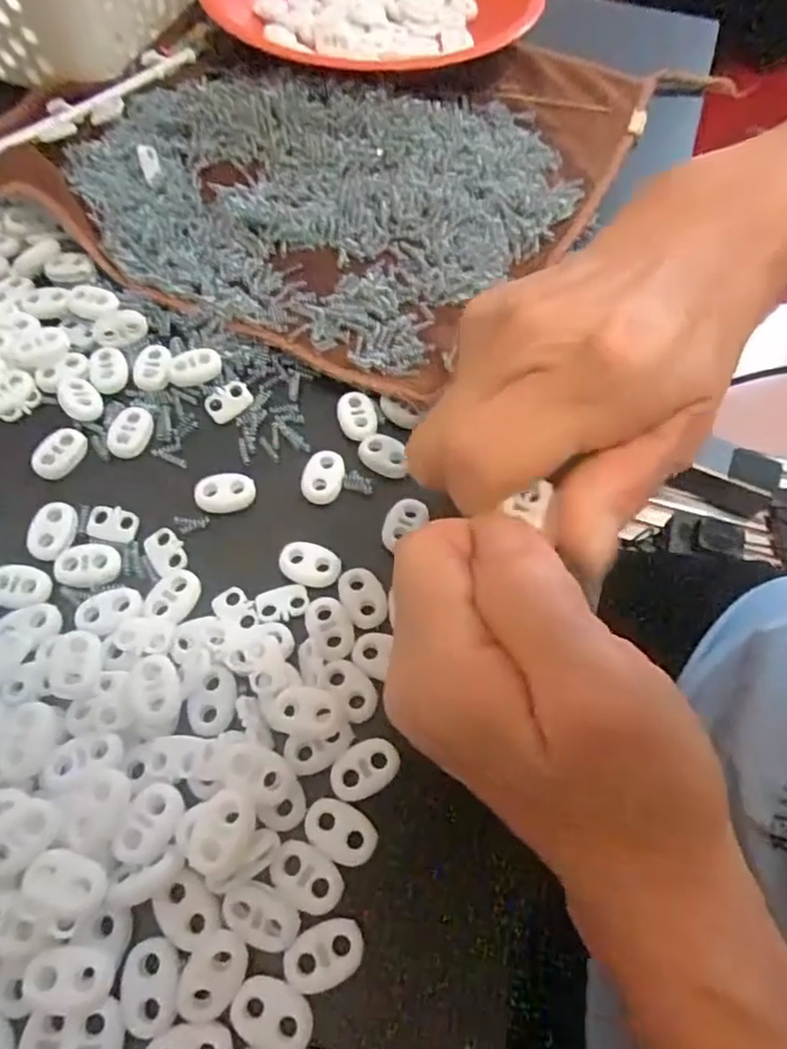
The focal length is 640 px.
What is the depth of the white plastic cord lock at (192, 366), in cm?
27.1
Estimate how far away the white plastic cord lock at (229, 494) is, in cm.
24.8
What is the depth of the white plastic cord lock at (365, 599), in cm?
22.7
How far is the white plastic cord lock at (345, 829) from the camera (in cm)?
19.4
